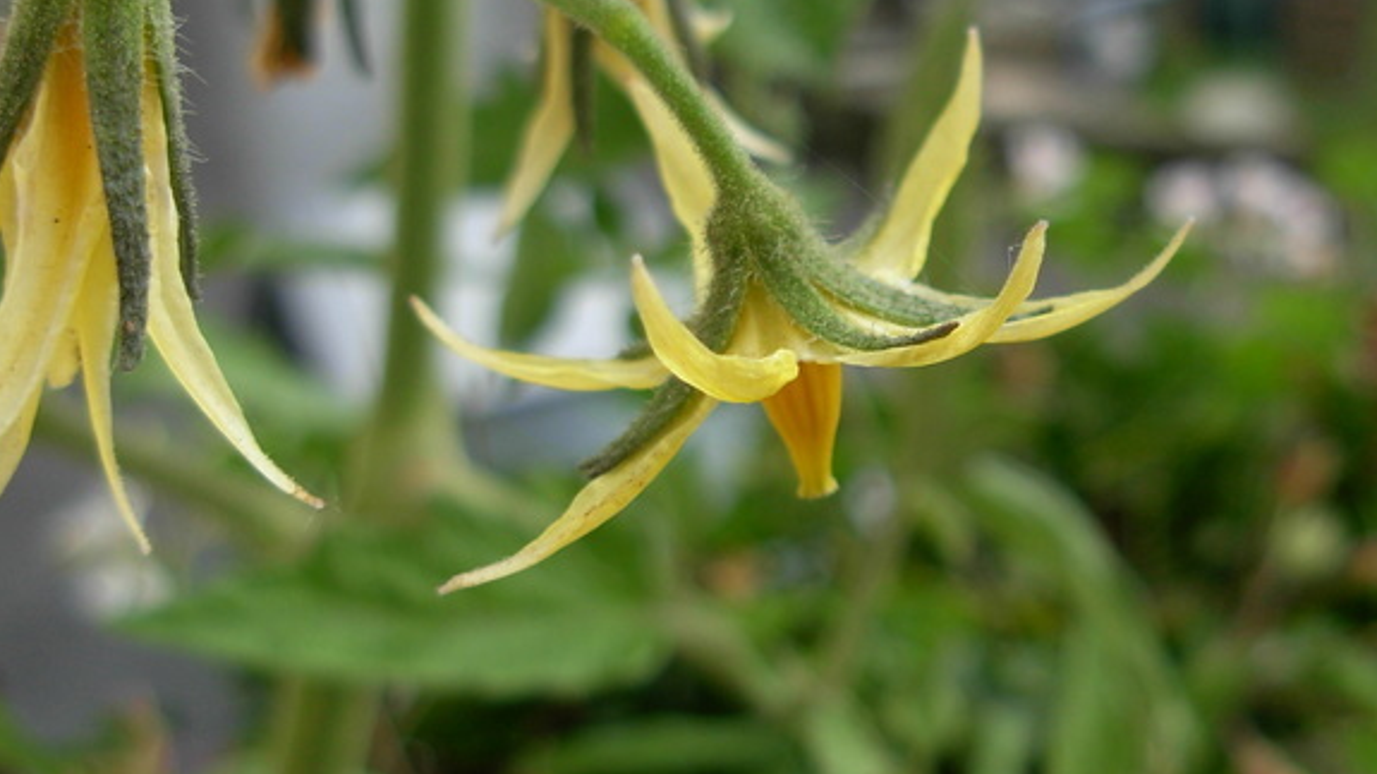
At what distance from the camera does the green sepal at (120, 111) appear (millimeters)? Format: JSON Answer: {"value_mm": 90}
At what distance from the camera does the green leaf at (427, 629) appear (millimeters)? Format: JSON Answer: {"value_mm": 141}
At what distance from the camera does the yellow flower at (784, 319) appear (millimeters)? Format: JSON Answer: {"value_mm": 98}
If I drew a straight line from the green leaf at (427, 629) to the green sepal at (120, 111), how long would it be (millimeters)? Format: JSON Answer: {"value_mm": 57}
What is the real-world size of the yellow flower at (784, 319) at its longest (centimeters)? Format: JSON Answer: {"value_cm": 3.1}
